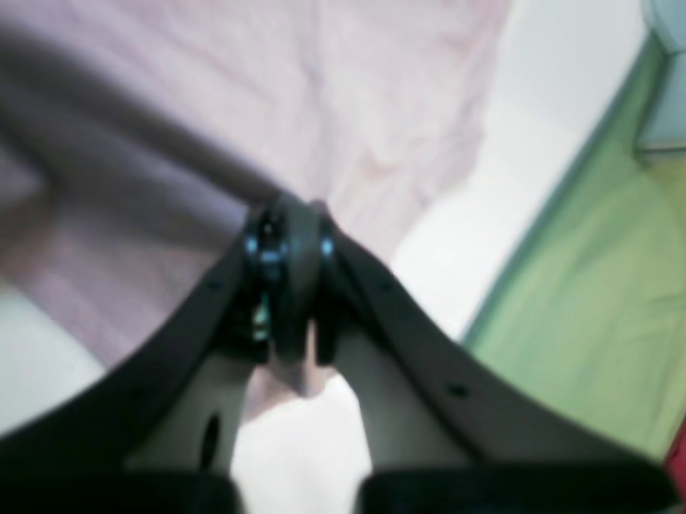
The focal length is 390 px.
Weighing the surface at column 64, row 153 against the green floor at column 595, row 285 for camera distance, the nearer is the surface at column 64, row 153.
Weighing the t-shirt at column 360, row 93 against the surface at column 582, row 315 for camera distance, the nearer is the t-shirt at column 360, row 93.
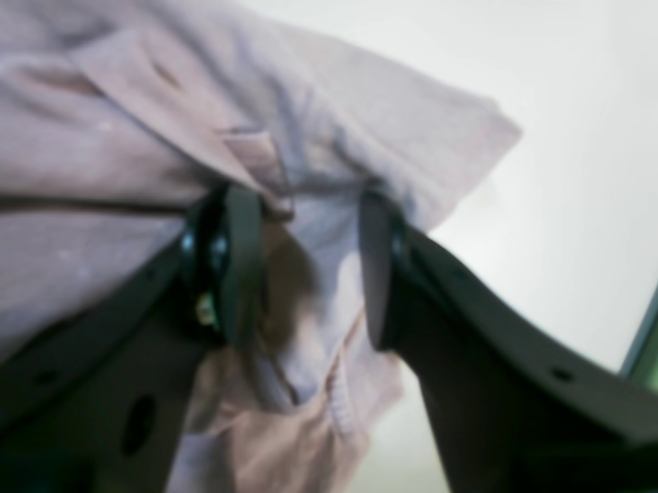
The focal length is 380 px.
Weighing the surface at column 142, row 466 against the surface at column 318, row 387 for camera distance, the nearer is the surface at column 142, row 466.
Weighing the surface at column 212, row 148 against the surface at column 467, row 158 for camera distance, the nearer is the surface at column 212, row 148.
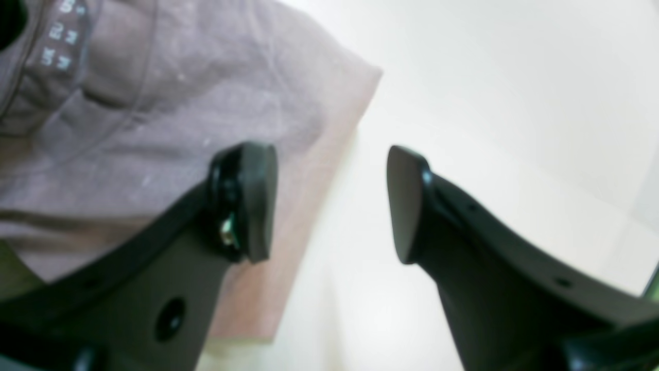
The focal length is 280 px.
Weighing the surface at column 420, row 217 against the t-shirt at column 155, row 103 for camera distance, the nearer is the surface at column 420, row 217.
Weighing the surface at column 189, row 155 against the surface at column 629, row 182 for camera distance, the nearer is the surface at column 189, row 155.
